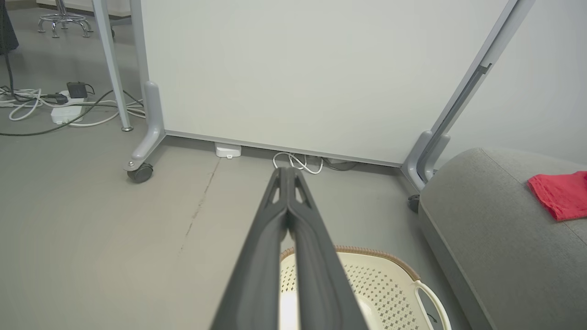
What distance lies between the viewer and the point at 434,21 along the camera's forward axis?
60.0 cm

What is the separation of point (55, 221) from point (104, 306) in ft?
0.897

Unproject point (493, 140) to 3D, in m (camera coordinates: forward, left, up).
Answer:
(0.845, -0.780, 0.068)

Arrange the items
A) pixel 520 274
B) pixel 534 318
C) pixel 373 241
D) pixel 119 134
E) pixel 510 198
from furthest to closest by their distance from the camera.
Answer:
1. pixel 119 134
2. pixel 373 241
3. pixel 510 198
4. pixel 520 274
5. pixel 534 318

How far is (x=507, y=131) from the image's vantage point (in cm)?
82.0

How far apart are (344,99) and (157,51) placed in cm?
57.0

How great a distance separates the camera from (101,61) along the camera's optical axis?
55.04 inches

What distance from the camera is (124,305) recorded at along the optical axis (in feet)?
1.372

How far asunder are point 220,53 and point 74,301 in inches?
25.78

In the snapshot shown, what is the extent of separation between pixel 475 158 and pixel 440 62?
317mm

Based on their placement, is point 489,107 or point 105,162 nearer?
point 105,162

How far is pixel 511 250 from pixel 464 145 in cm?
57.6

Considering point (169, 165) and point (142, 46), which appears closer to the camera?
point (142, 46)

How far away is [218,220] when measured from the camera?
24.24 inches

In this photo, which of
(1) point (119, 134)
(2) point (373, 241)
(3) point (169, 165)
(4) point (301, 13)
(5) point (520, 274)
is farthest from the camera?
(1) point (119, 134)

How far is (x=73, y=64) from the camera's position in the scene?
1.283 meters

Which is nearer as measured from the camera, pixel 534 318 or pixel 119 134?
pixel 534 318

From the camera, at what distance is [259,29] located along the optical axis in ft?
1.962

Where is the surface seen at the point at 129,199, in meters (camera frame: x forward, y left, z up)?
(0.611, 0.454, -0.116)

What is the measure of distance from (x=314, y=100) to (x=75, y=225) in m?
0.724

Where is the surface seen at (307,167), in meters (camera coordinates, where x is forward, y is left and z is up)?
(0.884, -0.058, -0.041)

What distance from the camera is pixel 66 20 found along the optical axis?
177.3cm

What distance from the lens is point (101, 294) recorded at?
422 millimetres
